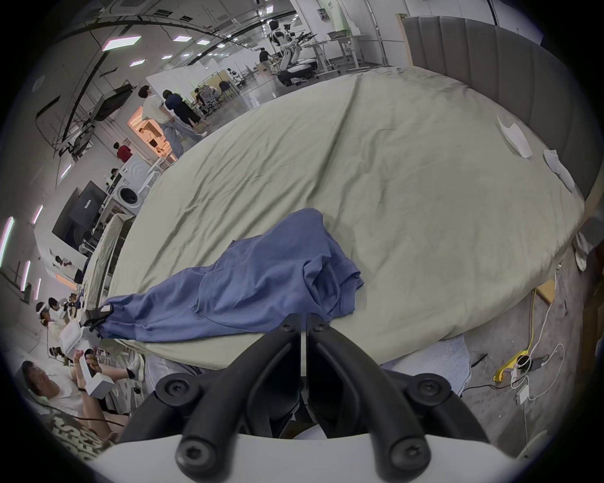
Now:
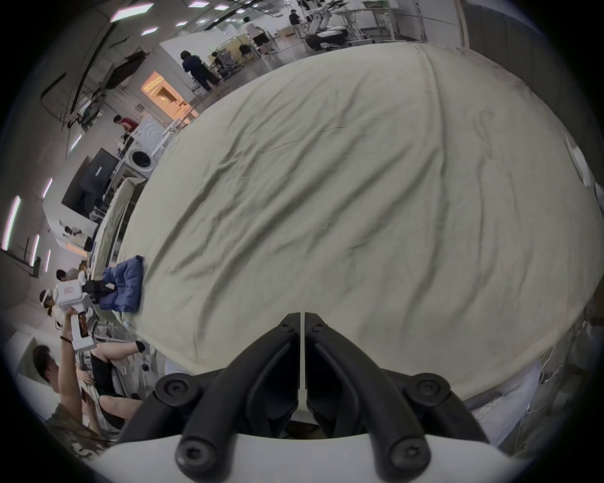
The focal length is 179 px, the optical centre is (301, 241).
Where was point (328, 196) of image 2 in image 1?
[239, 227]
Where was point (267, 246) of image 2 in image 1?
[206, 262]
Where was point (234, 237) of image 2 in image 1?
[190, 258]
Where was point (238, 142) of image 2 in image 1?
[200, 191]
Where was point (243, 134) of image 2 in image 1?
[203, 184]
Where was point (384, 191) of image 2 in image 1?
[269, 219]
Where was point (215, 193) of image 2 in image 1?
[182, 230]
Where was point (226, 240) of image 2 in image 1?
[186, 261]
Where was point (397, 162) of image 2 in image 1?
[283, 198]
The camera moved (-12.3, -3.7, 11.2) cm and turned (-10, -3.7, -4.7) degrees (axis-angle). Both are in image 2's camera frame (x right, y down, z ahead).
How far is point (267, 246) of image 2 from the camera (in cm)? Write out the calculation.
In image 1: (206, 262)
Lens distortion: too large to triangulate
Estimated depth ≈ 21.7 cm
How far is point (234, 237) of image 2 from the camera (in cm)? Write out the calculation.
In image 1: (190, 258)
Lens distortion: too large to triangulate
Estimated depth ≈ 24.5 cm
